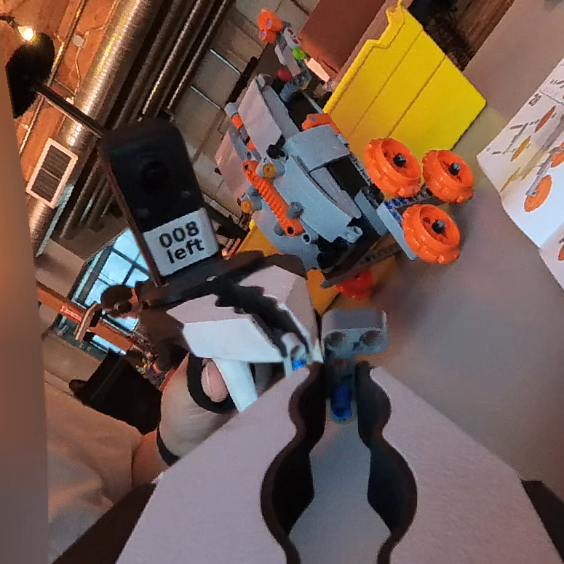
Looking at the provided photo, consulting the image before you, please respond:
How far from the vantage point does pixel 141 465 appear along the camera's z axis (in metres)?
0.469

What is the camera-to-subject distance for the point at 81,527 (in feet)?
1.209

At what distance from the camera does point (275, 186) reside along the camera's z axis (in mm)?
387

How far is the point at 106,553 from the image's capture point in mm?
79

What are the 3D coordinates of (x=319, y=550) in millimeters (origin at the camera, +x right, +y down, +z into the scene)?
(18, 132, 265)

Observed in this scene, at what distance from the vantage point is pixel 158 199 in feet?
1.164

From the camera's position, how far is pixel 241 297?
1.013ft

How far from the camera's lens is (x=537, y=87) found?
1.362 feet

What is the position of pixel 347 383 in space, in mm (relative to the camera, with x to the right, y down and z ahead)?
(16, 26, 139)

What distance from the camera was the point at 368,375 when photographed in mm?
123

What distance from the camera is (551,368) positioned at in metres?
0.194
